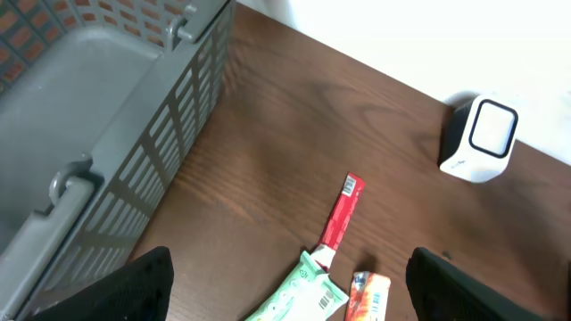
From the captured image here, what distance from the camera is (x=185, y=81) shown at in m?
0.224

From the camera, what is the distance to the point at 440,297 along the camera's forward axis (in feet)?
0.249

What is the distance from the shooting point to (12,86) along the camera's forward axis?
1.214 ft

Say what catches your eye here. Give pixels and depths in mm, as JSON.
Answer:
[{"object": "grey slatted basket", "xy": [89, 106], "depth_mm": 397}, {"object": "small orange box", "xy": [368, 299], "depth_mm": 359}, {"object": "white barcode scanner", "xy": [483, 138], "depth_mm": 456}, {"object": "red stick sachet", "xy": [342, 212], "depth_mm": 433}, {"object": "pale green pouch", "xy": [299, 294], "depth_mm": 367}]

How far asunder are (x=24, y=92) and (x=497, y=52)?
26.45 inches

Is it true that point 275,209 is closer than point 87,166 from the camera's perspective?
No

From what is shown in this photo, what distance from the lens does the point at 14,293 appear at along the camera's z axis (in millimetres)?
111

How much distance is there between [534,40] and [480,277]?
35.8 cm

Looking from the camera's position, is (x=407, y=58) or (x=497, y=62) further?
(x=407, y=58)

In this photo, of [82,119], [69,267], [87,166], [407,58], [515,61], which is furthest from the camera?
[407,58]

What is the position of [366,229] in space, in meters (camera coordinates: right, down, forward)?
(0.120, 0.105, 0.441)

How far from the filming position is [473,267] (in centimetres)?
45.6

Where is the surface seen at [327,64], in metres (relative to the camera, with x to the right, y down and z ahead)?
(0.074, -0.177, 0.531)

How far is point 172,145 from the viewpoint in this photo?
0.918 ft

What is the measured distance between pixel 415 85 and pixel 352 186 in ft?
0.824

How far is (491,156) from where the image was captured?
1.487 ft

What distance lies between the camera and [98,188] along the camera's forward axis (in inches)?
5.17

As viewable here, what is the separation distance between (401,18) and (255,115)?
27.3 centimetres
